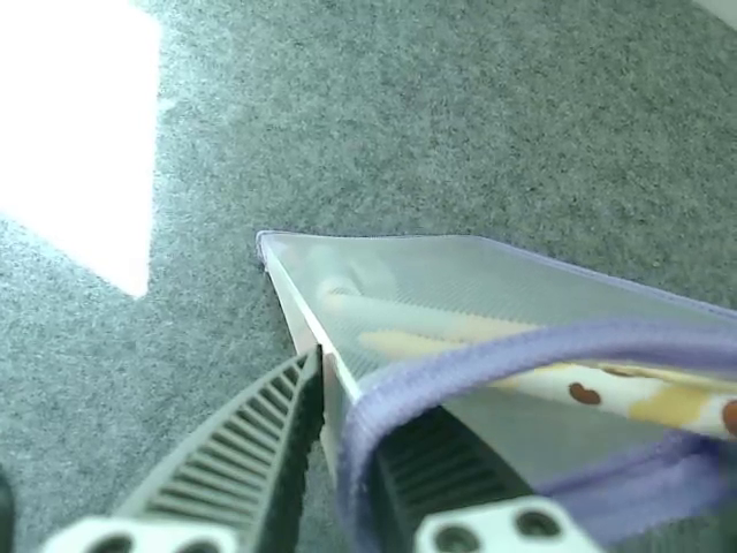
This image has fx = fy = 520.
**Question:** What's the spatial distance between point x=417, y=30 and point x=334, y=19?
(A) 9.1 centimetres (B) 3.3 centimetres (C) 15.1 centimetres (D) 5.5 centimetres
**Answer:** D

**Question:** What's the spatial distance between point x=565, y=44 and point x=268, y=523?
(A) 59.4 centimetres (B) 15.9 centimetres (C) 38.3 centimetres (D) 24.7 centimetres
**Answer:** C

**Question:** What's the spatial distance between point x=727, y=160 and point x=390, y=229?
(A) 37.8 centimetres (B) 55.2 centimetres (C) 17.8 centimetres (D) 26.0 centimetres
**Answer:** D

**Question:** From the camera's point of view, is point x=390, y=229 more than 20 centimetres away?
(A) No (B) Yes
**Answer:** B

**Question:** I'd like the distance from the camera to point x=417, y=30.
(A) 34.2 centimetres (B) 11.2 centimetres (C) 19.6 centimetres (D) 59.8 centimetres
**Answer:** A

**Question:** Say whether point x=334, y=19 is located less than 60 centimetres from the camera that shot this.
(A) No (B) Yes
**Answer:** B

